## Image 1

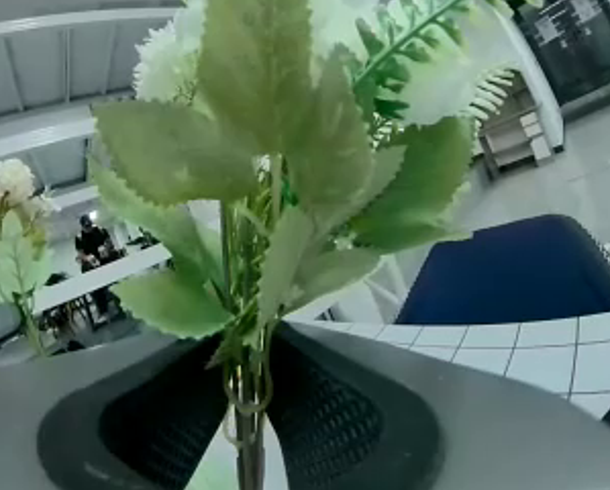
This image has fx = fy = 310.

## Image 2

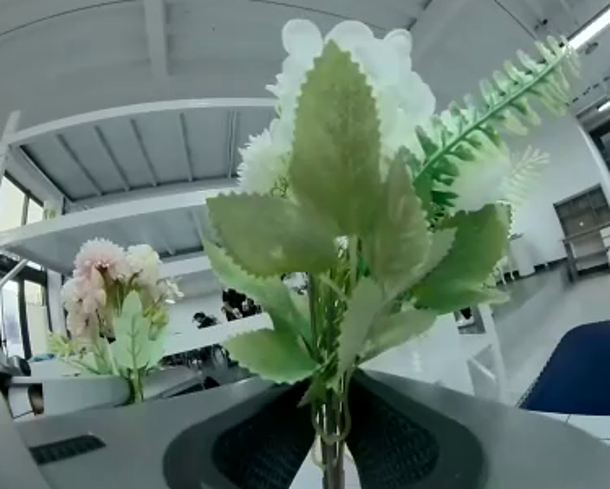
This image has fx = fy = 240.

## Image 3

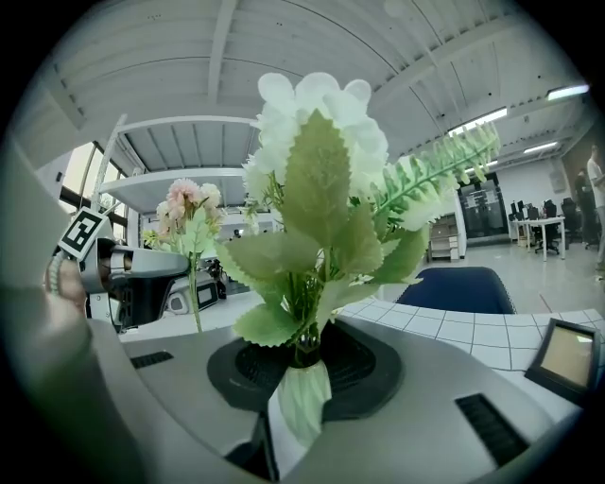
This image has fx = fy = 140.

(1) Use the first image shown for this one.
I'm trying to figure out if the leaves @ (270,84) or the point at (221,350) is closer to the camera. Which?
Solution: The leaves @ (270,84)
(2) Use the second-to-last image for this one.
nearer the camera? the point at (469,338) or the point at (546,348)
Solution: The point at (469,338)
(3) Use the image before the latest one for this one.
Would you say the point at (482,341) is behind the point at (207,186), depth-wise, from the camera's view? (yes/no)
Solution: No
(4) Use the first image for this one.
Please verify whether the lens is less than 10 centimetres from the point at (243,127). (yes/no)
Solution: Yes
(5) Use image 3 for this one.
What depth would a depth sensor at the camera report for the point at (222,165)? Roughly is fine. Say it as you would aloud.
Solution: One hundred twenty centimetres
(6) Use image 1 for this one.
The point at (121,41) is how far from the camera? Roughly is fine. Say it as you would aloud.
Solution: Eighty-nine centimetres
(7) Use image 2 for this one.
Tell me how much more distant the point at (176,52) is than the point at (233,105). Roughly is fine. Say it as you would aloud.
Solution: Fifty-one centimetres
